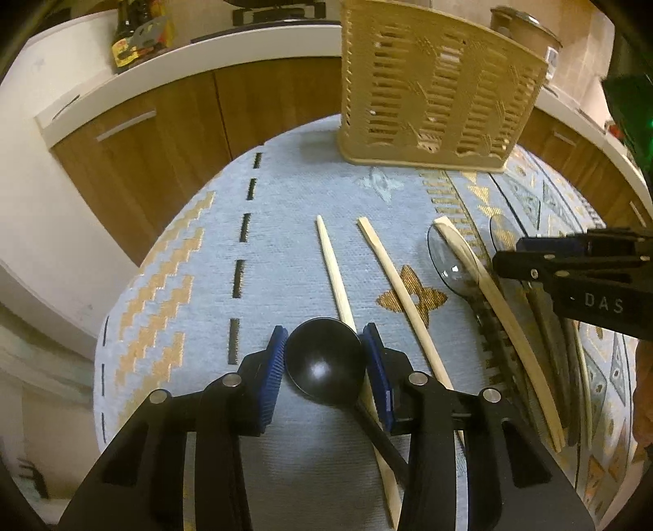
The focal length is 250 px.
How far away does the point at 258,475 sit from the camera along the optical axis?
0.298 ft

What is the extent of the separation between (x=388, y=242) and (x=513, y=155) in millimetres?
257

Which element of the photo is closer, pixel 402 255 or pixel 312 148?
pixel 402 255

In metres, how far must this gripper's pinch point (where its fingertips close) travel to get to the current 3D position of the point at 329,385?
0.030

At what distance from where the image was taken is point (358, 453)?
98 millimetres

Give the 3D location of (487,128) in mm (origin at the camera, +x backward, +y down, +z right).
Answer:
(-163, -127, 145)

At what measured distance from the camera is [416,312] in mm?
132

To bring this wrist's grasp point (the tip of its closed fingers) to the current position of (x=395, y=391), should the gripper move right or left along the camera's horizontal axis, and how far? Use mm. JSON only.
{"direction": "right", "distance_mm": 23}

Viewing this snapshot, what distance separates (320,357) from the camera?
0.109 metres

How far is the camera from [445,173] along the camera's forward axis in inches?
7.93

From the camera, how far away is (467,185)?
0.639 ft

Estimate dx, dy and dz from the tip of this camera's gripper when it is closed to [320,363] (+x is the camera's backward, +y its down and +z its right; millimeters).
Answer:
(22, 7, -2)

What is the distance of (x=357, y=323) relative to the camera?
0.437 feet

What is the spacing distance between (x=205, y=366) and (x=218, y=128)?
0.374m

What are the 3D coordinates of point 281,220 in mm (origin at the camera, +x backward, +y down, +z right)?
(-171, -35, -31)

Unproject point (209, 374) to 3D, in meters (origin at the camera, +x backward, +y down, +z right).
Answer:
(-0.118, 0.057, -0.063)

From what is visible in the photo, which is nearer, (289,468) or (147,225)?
(289,468)

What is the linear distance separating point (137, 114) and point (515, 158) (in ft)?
1.844

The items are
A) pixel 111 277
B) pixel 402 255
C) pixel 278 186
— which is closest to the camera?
pixel 402 255

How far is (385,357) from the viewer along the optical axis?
9.1 cm

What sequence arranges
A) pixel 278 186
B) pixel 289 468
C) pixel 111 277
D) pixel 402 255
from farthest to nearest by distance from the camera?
pixel 111 277 → pixel 278 186 → pixel 402 255 → pixel 289 468

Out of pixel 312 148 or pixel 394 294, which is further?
pixel 312 148

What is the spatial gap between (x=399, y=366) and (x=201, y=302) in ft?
0.387

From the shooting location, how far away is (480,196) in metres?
0.188

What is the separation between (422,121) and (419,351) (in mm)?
169

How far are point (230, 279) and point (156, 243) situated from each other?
0.264ft

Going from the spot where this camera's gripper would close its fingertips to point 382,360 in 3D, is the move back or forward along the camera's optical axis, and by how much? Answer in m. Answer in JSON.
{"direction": "back", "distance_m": 0.041}
